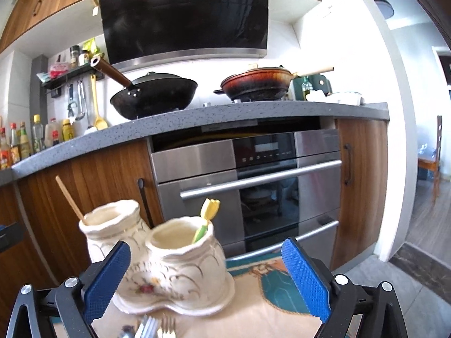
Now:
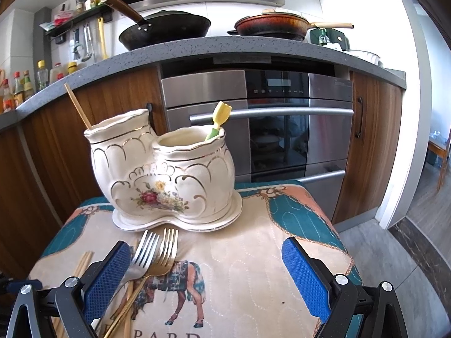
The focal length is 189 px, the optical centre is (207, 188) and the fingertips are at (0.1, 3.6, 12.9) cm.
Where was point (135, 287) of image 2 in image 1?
out of view
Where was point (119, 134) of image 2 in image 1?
[113, 234]
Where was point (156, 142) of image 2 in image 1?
[149, 240]
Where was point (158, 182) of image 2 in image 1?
[153, 278]
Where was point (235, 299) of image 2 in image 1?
out of view
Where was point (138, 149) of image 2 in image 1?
[132, 246]
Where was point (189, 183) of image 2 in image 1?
[182, 281]
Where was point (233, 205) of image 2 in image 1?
[227, 288]
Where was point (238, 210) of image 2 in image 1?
[231, 292]
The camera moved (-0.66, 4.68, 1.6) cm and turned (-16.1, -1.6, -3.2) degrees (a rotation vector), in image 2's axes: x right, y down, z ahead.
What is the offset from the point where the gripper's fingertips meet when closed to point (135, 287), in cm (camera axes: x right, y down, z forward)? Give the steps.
Match in image 1: out of view, so can't triangulate
Depth by eye ~ 17.4 cm
Right of the camera ~ -7.8 cm
Down from the camera ~ 10.7 cm
Offset = (right, down, depth) - fingertips = (-7.8, 10.7, 17.4) - (0.1, 3.6, 12.9) = (-7.9, 7.1, 4.5) cm
Between the fingers? no
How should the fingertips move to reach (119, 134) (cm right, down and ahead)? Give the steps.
Match in image 1: (113, 234)
Lens distortion: too large to triangulate
Depth by eye ~ 17.5 cm
Right of the camera ~ -9.0 cm
Down from the camera ~ -5.6 cm
Offset = (right, down, depth) - fingertips = (-9.0, -5.6, 17.5) - (0.1, 3.6, 12.9) = (-9.1, -9.2, 4.6) cm
Between the fingers? no
